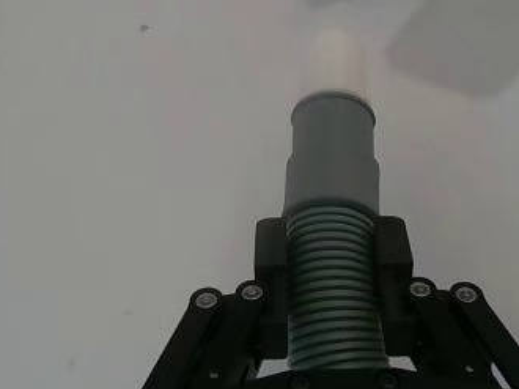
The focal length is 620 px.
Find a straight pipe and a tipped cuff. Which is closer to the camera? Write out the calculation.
Straight pipe: at (331, 314), depth ~ 14.2 cm
Tipped cuff: at (331, 156), depth ~ 17.0 cm
Comparison: 14.2 < 17.0
Closer to the camera: straight pipe
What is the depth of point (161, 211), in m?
0.287
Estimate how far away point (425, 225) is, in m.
0.227
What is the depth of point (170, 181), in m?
0.292
